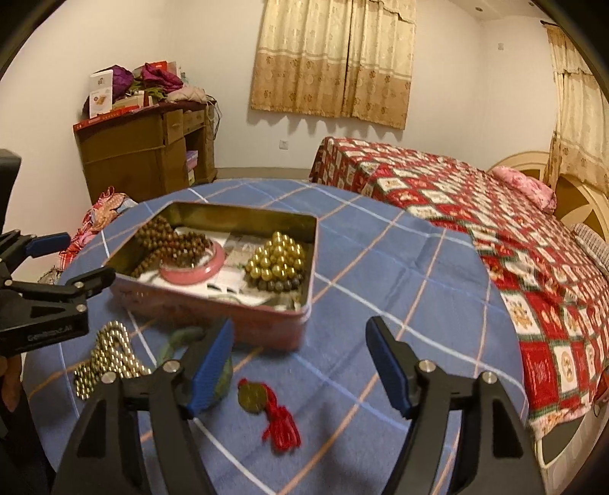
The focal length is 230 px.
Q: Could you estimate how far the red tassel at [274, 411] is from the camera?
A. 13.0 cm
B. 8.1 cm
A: A. 13.0 cm
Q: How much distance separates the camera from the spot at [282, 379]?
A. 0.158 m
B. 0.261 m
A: A. 0.158 m
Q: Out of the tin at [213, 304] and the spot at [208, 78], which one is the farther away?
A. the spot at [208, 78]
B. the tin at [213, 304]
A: A. the spot at [208, 78]
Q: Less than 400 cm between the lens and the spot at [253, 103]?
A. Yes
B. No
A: A. Yes
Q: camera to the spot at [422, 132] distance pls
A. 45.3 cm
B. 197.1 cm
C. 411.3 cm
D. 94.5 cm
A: B. 197.1 cm
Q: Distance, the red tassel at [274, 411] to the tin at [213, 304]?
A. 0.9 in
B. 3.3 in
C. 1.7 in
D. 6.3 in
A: B. 3.3 in
